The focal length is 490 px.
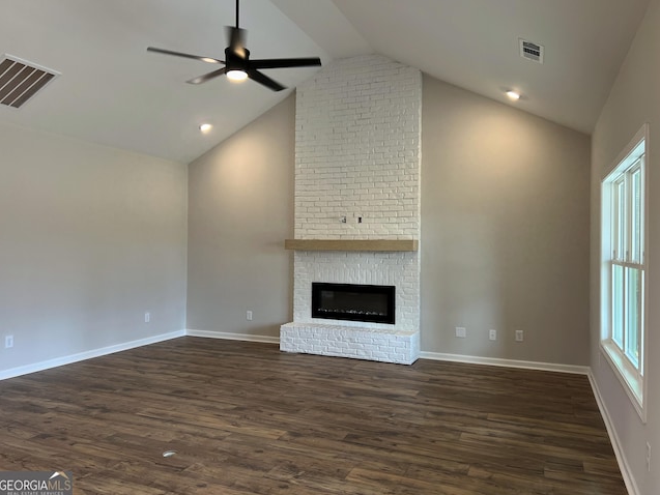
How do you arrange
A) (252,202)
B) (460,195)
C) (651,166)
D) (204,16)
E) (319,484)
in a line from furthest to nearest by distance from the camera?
(252,202), (460,195), (204,16), (319,484), (651,166)

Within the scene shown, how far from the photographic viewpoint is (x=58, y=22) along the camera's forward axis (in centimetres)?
400

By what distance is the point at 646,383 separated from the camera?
7.87 feet

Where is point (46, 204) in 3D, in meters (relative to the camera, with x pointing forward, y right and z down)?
(5.34, -3.07, -0.47)

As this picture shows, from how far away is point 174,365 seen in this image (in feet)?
18.5

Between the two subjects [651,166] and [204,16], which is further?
[204,16]

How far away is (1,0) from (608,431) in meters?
5.44

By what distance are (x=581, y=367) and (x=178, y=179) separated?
5801mm

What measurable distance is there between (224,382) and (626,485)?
11.4ft

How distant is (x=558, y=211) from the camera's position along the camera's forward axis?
544 cm

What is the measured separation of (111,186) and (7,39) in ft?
7.87

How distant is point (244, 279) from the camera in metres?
7.07

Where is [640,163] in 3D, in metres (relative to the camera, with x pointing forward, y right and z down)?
(3.10, 1.95, -0.53)

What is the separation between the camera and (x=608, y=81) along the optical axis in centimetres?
339

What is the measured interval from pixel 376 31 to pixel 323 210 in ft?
7.57

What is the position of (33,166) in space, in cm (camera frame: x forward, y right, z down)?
(520, -312, -86)

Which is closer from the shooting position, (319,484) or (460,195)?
(319,484)

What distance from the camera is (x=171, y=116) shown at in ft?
19.8

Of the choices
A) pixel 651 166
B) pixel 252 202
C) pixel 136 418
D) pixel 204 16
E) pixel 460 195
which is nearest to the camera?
pixel 651 166

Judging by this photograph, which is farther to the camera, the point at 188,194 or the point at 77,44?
the point at 188,194

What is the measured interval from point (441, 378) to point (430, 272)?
137 cm

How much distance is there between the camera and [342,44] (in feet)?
19.2

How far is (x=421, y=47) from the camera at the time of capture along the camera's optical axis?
485cm
